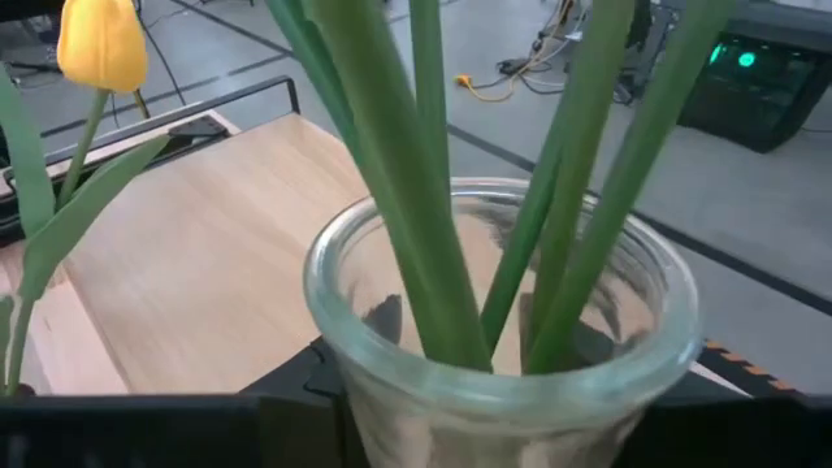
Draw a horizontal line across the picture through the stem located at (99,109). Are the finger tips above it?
no
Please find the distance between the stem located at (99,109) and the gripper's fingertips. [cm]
20.4 cm
